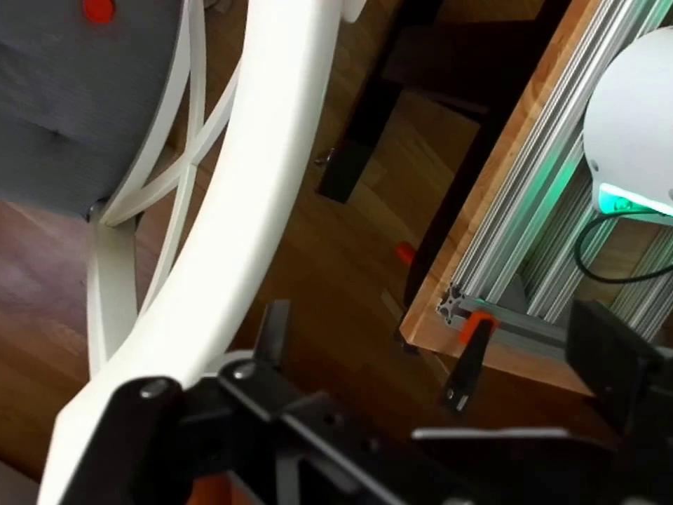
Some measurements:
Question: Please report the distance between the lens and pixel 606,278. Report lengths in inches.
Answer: From the lens, pixel 606,278 is about 21.6 inches away.

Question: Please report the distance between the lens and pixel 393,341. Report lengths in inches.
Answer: From the lens, pixel 393,341 is about 56.6 inches away.

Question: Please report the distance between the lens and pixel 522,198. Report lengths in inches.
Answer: From the lens, pixel 522,198 is about 19.8 inches away.

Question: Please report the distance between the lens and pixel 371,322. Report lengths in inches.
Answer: From the lens, pixel 371,322 is about 54.8 inches away.

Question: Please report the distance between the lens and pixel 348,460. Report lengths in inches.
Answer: From the lens, pixel 348,460 is about 3.2 inches away.

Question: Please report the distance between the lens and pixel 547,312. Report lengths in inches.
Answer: From the lens, pixel 547,312 is about 21.2 inches away.

